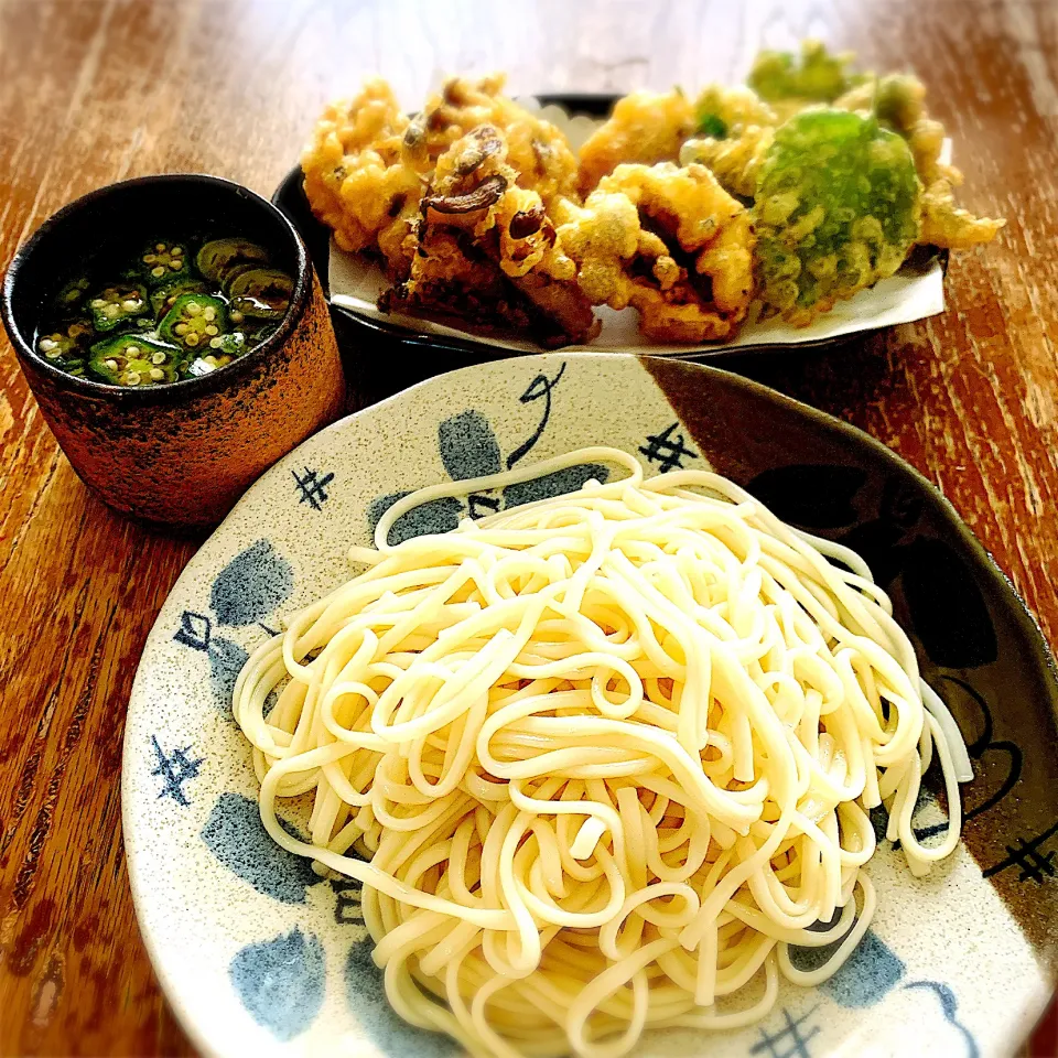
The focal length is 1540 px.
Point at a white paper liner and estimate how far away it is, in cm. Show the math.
Position in the image: (621, 324)
Endpoints: (330, 284), (942, 311)
Size in the image = √((942 - 330)² + (311 - 284)²) = 613 px
Physical size ≈ 20.2 cm
Distance = focal length × physical size / size in the image = 1540 × 20.2 / 613 = 50.7 cm
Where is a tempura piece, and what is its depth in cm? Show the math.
Position in the image: (493, 250)
Endpoints: (438, 160), (552, 345)
Size in the image = √((552 - 438)² + (345 - 160)²) = 217 px
Physical size ≈ 6.8 cm
Distance = focal length × physical size / size in the image = 1540 × 6.8 / 217 = 48.3 cm
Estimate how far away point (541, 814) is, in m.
0.405
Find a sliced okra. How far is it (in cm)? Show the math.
Position in the image: (135, 362)
Endpoints: (92, 358), (182, 364)
Size in the image = √((182 - 92)² + (364 - 358)²) = 90 px
Physical size ≈ 2.6 cm
Distance = focal length × physical size / size in the image = 1540 × 2.6 / 90 = 44.5 cm
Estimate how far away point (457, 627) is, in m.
0.426
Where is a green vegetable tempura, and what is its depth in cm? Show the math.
Position in the image: (831, 212)
Endpoints: (791, 322), (864, 117)
Size in the image = √((864 - 791)² + (322 - 117)²) = 218 px
Physical size ≈ 7.0 cm
Distance = focal length × physical size / size in the image = 1540 × 7.0 / 218 = 49.4 cm
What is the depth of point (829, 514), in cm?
46.0
